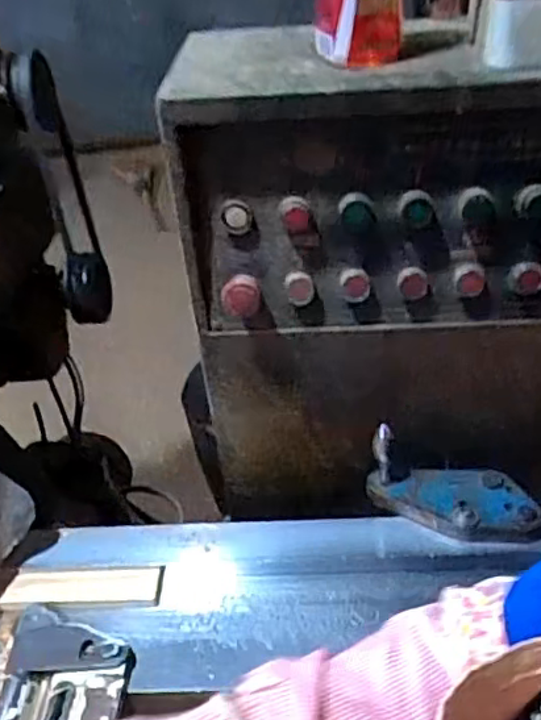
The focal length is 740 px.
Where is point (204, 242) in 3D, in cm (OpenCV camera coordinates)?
(-6.1, -10.7, 72.0)

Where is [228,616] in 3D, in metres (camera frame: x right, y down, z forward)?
(-0.043, 0.261, 0.728)

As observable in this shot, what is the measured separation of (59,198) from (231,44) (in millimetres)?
408

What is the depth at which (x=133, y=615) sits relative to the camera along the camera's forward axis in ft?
2.44

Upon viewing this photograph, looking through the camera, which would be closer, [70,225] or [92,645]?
[92,645]

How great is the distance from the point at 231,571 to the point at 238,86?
461mm

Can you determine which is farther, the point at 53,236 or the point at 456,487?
the point at 53,236

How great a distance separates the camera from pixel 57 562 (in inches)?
31.23

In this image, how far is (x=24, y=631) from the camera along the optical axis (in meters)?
0.71

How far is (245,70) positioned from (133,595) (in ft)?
1.69

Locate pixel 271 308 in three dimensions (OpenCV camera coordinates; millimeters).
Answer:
(2, -49, 750)

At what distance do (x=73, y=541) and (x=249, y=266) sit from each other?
0.36 metres

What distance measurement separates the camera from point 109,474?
1.34 metres

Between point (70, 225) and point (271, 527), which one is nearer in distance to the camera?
point (271, 527)

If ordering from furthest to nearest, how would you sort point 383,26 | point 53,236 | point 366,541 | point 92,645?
1. point 53,236
2. point 366,541
3. point 92,645
4. point 383,26

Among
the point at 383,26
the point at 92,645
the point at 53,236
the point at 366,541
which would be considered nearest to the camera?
the point at 383,26

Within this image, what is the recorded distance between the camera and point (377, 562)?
75.0cm

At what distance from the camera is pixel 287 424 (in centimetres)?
84.9

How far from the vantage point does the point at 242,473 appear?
0.90 m

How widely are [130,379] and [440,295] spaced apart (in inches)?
60.33

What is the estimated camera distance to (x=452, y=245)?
2.266 feet

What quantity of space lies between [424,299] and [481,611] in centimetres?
34.8

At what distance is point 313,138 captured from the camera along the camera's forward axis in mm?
652
